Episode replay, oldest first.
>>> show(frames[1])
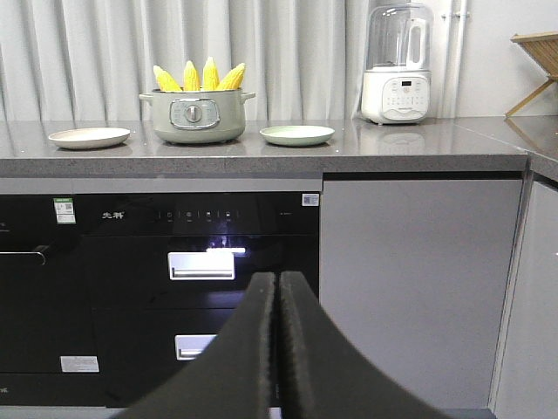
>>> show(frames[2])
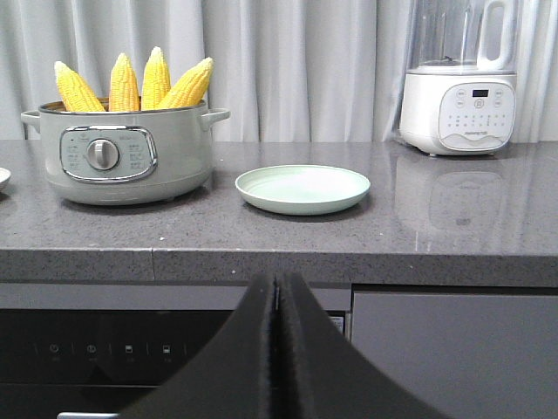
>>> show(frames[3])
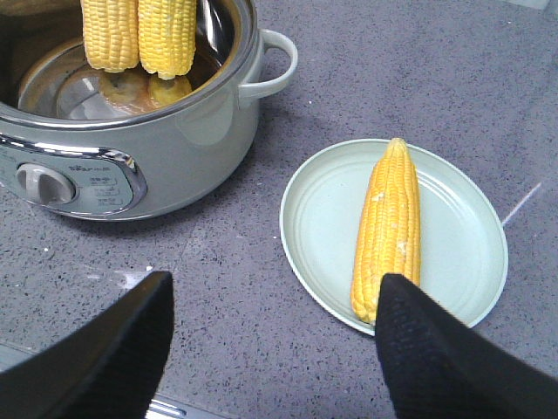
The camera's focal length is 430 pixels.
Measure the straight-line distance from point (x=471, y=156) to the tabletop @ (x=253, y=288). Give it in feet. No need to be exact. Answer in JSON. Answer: {"value_ft": 1}
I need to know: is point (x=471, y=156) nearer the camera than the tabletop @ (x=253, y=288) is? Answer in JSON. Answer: {"value": false}
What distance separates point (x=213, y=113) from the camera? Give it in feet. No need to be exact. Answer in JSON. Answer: {"value_ft": 1}
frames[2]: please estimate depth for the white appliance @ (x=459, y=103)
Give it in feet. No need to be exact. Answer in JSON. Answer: {"value_ft": 3}
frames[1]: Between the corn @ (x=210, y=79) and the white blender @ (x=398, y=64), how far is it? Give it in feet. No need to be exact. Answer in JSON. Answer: {"value_ft": 2}
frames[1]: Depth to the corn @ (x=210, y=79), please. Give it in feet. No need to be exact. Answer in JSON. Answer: {"value_ft": 4}
